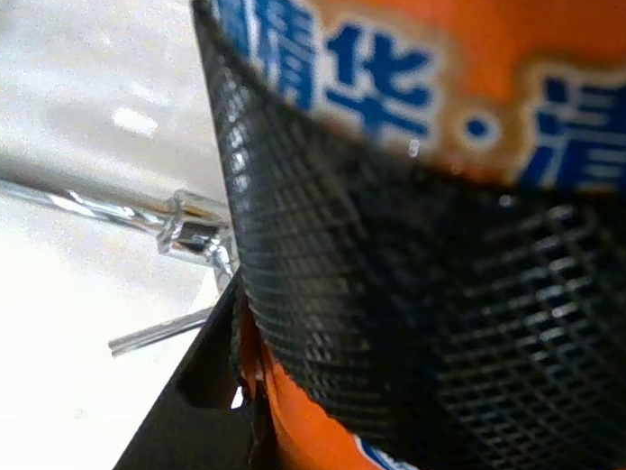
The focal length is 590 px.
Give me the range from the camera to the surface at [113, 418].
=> 509 mm
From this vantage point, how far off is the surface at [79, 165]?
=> 417 mm
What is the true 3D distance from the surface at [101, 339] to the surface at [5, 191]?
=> 136 mm
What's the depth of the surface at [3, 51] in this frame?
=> 377 mm
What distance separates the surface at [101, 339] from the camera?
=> 483 mm
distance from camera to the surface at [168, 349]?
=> 488 mm
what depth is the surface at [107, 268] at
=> 460 mm
